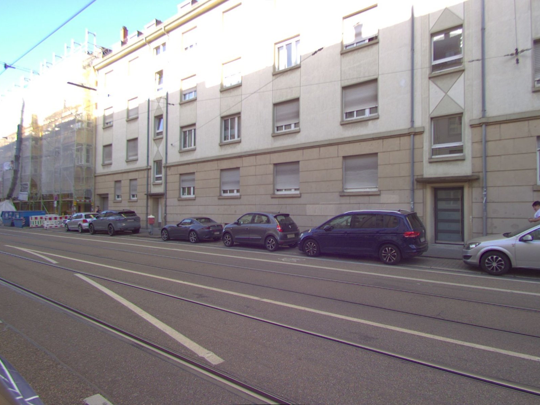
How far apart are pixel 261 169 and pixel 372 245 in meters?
9.41

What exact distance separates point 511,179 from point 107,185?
95.6 feet

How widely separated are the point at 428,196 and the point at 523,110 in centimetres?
417

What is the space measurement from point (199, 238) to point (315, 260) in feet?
23.1

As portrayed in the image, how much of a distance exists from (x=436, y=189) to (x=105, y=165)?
1067 inches

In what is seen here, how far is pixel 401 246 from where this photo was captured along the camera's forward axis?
10.1 meters

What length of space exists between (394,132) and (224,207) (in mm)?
10730

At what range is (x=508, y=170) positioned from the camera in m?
11.7

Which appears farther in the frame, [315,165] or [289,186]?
[289,186]

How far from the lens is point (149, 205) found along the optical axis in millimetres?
25643

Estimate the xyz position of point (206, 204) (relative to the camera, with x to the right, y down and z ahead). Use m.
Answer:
(-4.07, 0.09, 21.50)

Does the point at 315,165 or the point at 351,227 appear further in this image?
the point at 315,165

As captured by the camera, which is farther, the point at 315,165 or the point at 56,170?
the point at 56,170

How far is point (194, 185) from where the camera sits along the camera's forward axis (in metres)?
22.7

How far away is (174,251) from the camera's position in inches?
504

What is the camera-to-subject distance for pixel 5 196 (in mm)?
42378

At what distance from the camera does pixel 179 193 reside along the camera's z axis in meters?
23.4

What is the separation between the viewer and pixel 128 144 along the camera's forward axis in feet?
92.1

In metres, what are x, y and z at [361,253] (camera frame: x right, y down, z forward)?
(2.96, 1.59, 10.82)

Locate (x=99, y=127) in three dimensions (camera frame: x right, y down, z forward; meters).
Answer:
(-15.75, -6.74, 31.12)

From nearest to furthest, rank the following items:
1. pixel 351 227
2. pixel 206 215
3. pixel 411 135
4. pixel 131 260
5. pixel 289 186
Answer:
1. pixel 131 260
2. pixel 351 227
3. pixel 411 135
4. pixel 289 186
5. pixel 206 215

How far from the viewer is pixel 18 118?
40.3 metres

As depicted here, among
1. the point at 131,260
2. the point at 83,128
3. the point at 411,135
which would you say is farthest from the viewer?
the point at 83,128
